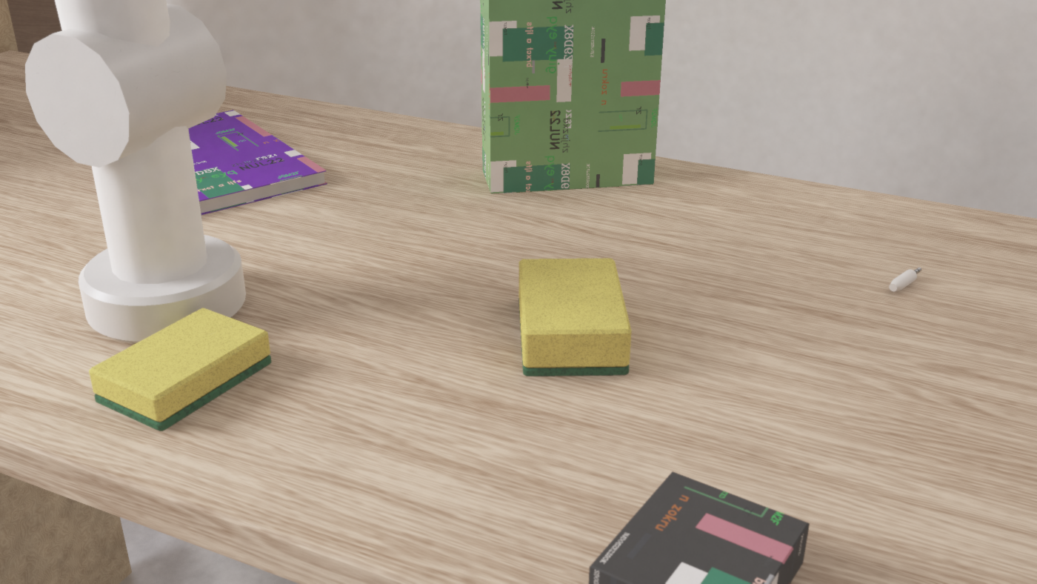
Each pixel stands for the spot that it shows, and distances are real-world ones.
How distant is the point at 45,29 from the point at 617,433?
4281 millimetres

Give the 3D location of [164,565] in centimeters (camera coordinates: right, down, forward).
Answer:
(-59.0, 45.4, 178.6)

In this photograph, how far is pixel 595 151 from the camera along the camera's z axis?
0.940 m

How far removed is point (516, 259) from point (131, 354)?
299mm

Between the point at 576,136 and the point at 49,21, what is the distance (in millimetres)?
3944

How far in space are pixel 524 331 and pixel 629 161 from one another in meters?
0.328

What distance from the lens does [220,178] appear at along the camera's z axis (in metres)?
0.938

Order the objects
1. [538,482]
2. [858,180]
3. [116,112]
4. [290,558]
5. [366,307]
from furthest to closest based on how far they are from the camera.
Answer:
[858,180], [366,307], [116,112], [538,482], [290,558]

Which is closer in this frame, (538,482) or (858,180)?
(538,482)

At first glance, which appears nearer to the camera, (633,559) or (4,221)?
(633,559)

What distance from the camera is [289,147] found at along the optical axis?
1.007 meters

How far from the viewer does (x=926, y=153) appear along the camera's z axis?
3.633 ft

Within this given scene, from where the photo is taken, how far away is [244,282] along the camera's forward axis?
0.794 m

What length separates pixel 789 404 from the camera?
654 mm

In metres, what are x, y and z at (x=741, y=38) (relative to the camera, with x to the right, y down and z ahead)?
(0.236, -0.269, 1.140)

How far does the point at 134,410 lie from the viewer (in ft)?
2.072

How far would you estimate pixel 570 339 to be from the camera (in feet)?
2.191
